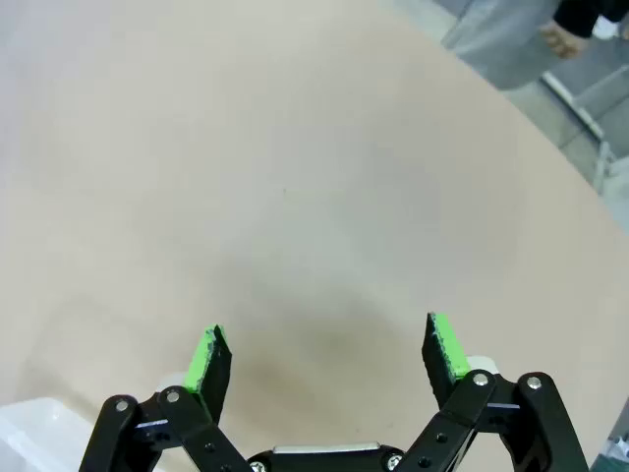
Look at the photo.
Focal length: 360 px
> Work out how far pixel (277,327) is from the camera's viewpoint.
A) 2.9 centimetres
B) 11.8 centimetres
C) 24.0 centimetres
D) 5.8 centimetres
C
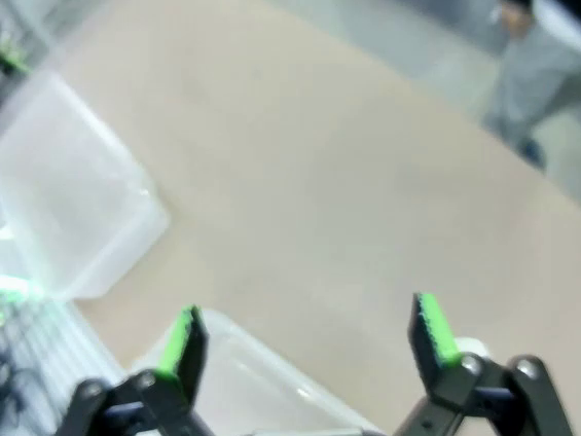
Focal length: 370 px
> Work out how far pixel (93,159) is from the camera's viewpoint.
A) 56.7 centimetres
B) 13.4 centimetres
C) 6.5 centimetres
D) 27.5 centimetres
A
